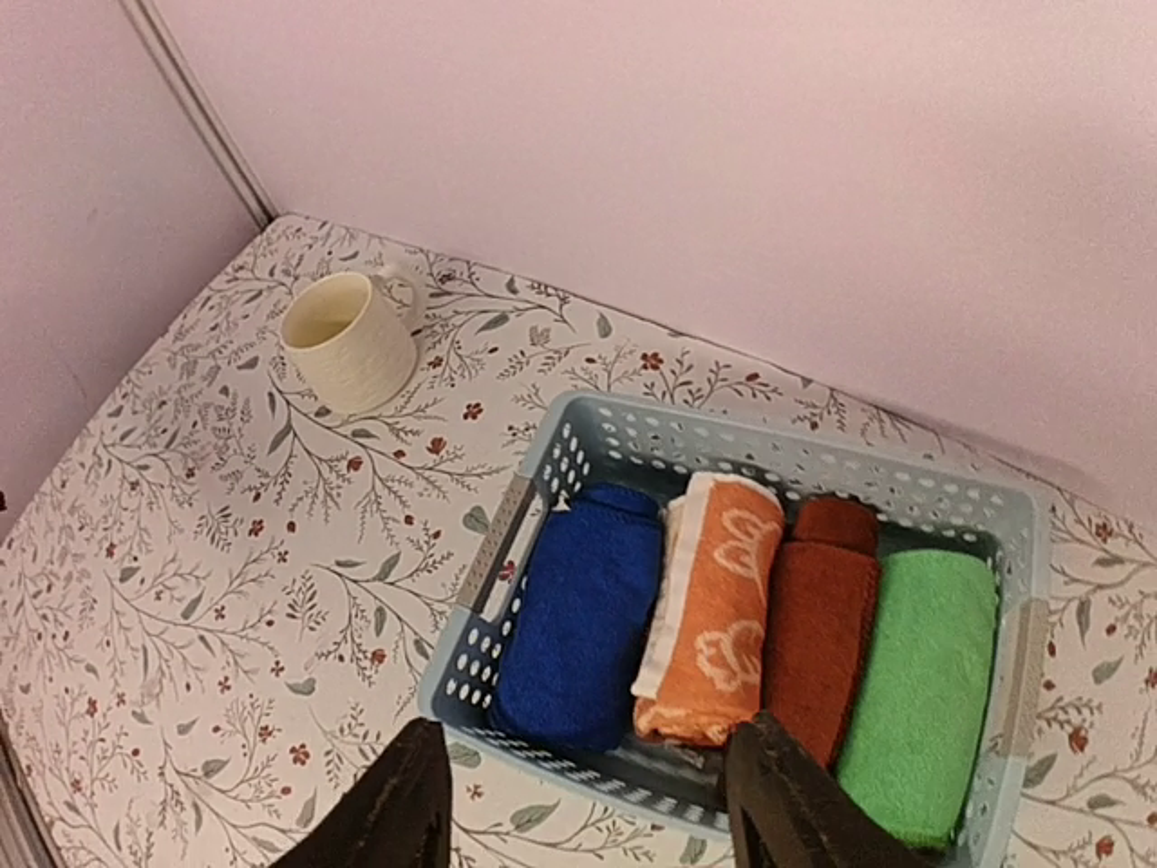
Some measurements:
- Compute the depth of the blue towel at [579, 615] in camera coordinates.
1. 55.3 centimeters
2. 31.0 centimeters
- 2
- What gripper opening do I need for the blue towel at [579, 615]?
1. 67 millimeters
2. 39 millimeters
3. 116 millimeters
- 1
